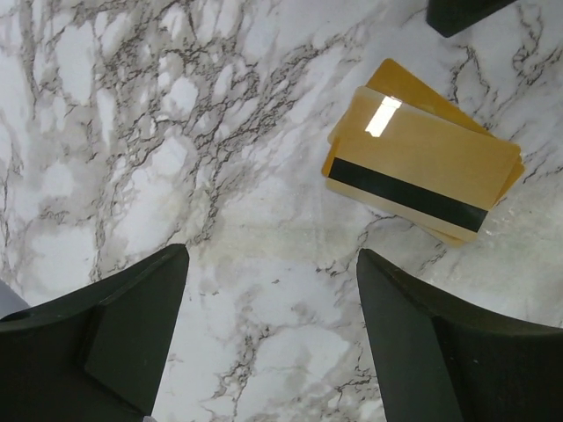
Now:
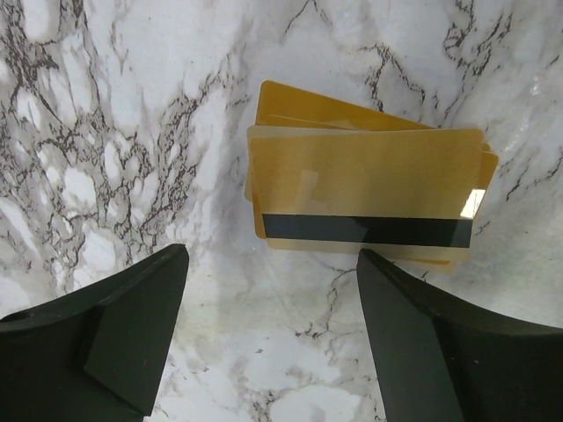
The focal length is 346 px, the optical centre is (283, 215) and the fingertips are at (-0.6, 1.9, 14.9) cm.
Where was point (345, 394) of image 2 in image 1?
[337, 339]
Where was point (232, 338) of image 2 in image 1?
[256, 264]
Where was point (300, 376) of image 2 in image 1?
[303, 314]
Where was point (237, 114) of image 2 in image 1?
[346, 69]
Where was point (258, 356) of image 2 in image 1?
[272, 286]
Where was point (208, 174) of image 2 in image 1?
[302, 110]
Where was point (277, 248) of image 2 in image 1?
[332, 188]
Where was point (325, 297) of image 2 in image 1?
[356, 238]
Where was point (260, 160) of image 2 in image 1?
[356, 114]
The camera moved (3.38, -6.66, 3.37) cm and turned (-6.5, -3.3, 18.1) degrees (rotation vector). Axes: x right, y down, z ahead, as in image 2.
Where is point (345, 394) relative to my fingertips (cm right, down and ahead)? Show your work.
Same point in image 1: (337, 339)
Lens distortion: small
Without the rotation = (337, 339) rotated by (6.5, 3.3, -18.1) degrees = (385, 273)
Shift in y = 273 - 394 = -121 px
Pixels from centre = 273 - 215 = 58 px
Depth = (focal length * move down - pixels from centre * move ahead) / shift = (346 * (-6.66) - 58 * 3.37) / (-121) = (-2304.36 - 195.46) / (-121) = -2499.82 / (-121) = 20.7 cm
Right of the camera = (x - centre x) * depth / focal length = (345 - 283) * 20.7 / 346 = 3.7 cm
Down from the camera = (y - centre y) * depth / focal length = (394 - 215) * 20.7 / 346 = 10.7 cm
From the fingertips = (right, down, depth) - fingertips = (3.7, 10.7, 20.7) - (-0.6, 1.9, 14.9) = (4.3, 8.8, 5.8) cm
Between the fingers? no
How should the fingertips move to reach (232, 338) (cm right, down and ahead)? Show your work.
Same point in image 1: (256, 264)
Lens distortion: small
Without the rotation = (256, 264) rotated by (6.5, 3.3, -18.1) degrees = (286, 228)
Shift in y = 228 - 338 = -110 px
Pixels from centre = 228 - 215 = 13 px
Depth = (focal length * move down - pixels from centre * move ahead) / shift = (346 * (-6.66) - 13 * 3.37) / (-110) = (-2304.36 - 43.81) / (-110) = -2348.17 / (-110) = 21.3 cm
Right of the camera = (x - centre x) * depth / focal length = (232 - 283) * 21.3 / 346 = -3.1 cm
Down from the camera = (y - centre y) * depth / focal length = (338 - 215) * 21.3 / 346 = 7.6 cm
From the fingertips = (right, down, depth) - fingertips = (-3.1, 7.6, 21.3) - (-0.6, 1.9, 14.9) = (-2.5, 5.7, 6.4) cm
Between the fingers? no
